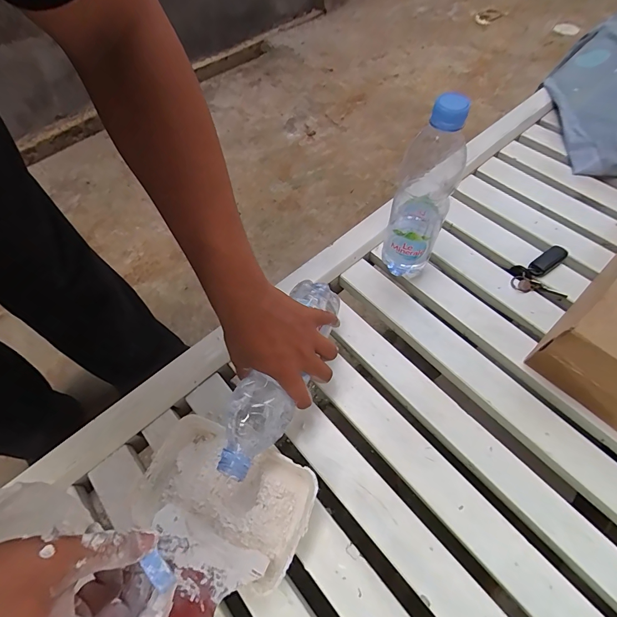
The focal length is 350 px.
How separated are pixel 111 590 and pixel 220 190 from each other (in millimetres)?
318

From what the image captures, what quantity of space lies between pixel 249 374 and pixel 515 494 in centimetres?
31.2

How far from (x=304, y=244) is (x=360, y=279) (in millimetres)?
578

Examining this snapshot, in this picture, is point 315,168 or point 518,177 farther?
point 315,168

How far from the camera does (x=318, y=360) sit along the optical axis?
1.221ft

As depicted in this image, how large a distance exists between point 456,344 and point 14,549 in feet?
1.516

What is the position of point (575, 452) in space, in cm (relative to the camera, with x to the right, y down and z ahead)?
(29.9, 16.1, 39.6)

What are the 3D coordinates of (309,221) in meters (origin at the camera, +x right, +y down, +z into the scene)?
(0.004, -0.278, 1.132)

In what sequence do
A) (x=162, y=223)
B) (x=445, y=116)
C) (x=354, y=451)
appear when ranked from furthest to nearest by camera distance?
(x=162, y=223), (x=354, y=451), (x=445, y=116)

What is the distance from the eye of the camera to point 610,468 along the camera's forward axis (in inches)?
15.38

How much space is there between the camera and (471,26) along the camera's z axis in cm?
199.3

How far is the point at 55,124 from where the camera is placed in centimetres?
143.2

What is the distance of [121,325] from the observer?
64.5 cm

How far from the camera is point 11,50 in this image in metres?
1.264

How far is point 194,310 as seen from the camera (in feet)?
3.226

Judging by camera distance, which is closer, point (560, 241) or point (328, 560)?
point (328, 560)

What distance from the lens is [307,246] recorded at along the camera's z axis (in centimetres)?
107.7

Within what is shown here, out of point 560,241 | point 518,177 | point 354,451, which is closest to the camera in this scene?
point 354,451

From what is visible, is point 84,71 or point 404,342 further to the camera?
point 404,342

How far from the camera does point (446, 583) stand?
0.343 m

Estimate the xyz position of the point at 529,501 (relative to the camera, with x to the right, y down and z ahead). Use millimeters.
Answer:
(233, 204, 374)

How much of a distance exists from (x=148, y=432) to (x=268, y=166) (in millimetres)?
1041

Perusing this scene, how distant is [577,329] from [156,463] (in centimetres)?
45.7
